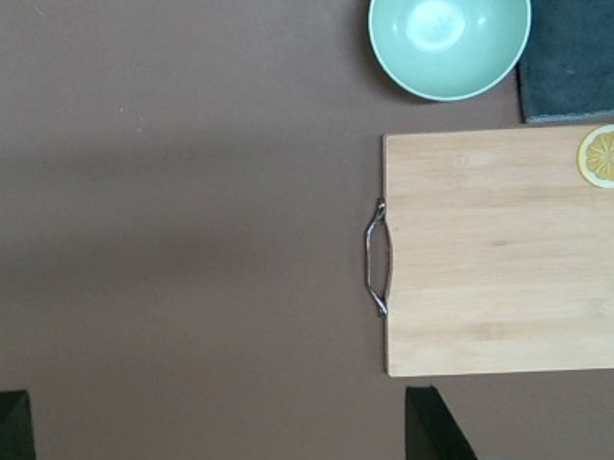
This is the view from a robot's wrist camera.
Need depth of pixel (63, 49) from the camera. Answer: Roughly 21.6 inches.
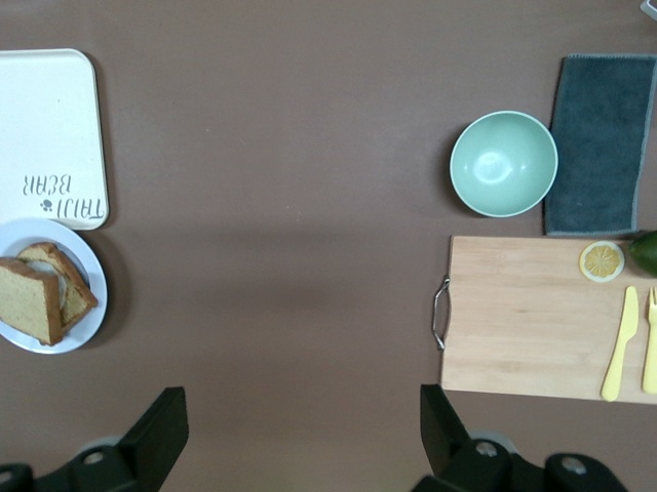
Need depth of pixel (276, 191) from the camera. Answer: Roughly 23.1 inches.
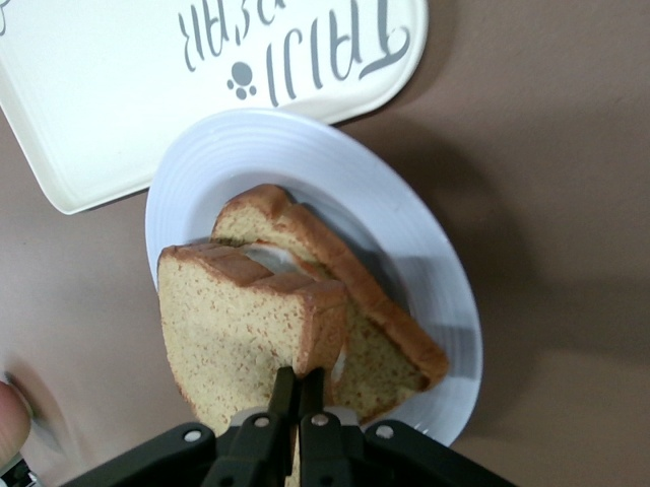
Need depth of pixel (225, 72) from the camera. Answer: Roughly 8.5 inches.
